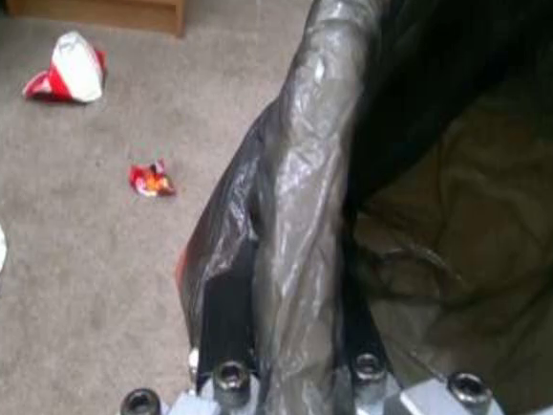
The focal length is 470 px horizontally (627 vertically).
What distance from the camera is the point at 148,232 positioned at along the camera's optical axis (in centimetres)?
66.3

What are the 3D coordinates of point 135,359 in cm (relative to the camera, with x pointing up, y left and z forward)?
(-13.4, 16.6, 53.4)

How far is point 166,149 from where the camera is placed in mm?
788

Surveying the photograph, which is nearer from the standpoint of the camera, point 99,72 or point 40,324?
point 40,324

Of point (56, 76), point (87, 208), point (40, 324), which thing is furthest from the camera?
point (56, 76)

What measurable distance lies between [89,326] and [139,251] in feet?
0.380

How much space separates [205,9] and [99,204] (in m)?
0.591

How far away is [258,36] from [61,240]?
2.046 feet

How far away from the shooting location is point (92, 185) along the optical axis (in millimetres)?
703

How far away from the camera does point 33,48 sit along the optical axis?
91.9 cm

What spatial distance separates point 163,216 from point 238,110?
10.53 inches

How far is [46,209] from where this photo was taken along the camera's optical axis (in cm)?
65.1

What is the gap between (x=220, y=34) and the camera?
1073 millimetres

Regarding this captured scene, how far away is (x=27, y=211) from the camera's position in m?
0.641

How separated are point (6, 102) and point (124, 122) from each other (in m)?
0.207

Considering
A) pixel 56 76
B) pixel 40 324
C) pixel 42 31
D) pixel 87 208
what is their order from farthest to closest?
pixel 42 31 > pixel 56 76 > pixel 87 208 > pixel 40 324

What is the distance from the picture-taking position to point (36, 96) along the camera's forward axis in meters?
0.821

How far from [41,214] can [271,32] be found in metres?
0.656

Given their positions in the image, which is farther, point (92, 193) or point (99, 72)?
point (99, 72)

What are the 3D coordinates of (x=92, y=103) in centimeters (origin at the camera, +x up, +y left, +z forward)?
(14.1, 33.6, 83.9)

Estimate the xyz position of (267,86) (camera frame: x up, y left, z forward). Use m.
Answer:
(0.180, 0.019, 0.966)

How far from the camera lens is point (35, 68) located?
0.877 m

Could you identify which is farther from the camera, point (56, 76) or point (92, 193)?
point (56, 76)
